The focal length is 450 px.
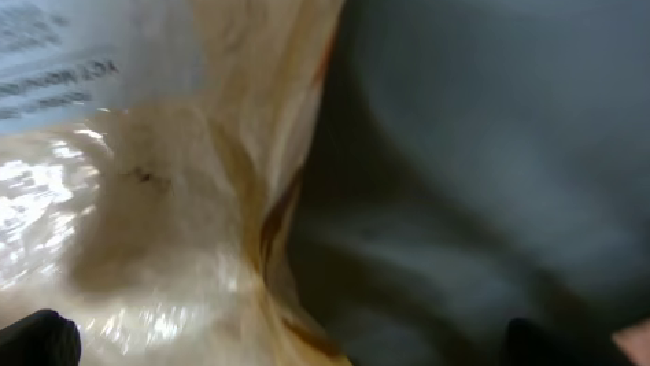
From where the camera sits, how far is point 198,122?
0.388 ft

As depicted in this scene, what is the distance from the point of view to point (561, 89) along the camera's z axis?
0.434 feet

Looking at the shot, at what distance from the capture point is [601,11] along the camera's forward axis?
12.5 centimetres

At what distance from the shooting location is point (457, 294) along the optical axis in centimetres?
15.5

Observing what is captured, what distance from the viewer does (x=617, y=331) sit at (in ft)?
0.47

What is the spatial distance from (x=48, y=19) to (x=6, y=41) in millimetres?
13

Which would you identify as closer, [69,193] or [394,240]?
[69,193]

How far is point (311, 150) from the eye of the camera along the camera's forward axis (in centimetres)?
13.2

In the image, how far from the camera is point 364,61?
12.4cm

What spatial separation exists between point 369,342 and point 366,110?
0.08 metres

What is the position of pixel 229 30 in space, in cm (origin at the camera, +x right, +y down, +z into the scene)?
(-2.5, -3.9, 11.3)

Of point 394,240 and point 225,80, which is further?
point 394,240

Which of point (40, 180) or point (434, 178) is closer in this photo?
point (40, 180)

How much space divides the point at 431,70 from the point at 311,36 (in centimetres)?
3.5

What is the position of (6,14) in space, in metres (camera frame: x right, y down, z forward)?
(-0.081, -0.043, 0.105)

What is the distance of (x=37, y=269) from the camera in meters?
0.12

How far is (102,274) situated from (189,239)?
0.094 feet

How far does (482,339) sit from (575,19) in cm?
10.5

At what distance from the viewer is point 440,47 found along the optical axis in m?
0.12

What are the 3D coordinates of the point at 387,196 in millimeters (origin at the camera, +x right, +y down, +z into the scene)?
(19, 4, 140)
